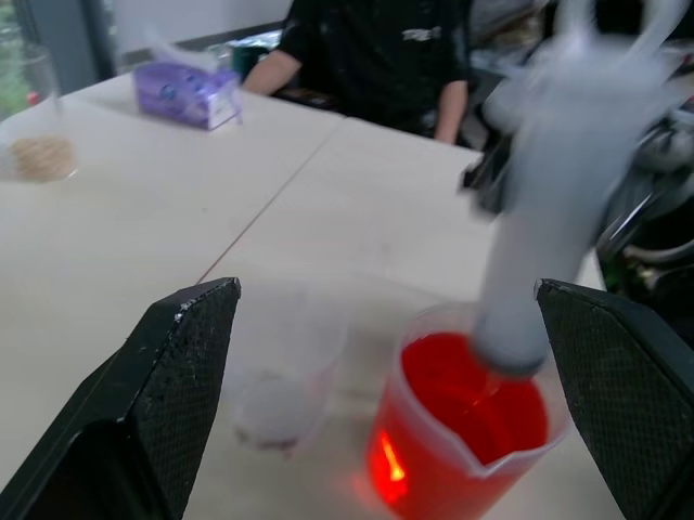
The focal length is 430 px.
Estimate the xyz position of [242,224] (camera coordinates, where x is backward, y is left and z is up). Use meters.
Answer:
(-0.446, 0.108, 0.040)

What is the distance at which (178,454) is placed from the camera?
0.222 feet

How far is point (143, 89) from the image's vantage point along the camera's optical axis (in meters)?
0.59

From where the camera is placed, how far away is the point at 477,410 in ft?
0.81

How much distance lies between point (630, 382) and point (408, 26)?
1.11 metres

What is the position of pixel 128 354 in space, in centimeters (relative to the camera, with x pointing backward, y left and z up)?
(-6.4, 3.3, -1.4)

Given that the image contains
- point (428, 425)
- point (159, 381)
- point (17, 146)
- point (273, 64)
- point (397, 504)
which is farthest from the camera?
point (273, 64)

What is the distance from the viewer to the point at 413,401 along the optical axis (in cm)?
19.3

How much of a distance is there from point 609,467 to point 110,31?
3.643ft

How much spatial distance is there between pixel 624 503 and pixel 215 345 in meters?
0.08

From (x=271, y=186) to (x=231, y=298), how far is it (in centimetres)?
43.4

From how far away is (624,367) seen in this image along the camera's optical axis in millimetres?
71

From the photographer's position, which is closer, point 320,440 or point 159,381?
point 159,381

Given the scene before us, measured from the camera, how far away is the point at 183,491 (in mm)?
70

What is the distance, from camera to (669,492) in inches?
2.38

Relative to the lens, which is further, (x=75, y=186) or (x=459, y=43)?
(x=459, y=43)

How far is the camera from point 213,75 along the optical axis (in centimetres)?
58.9

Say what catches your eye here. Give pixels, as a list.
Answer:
- small clear cup (283, 375)
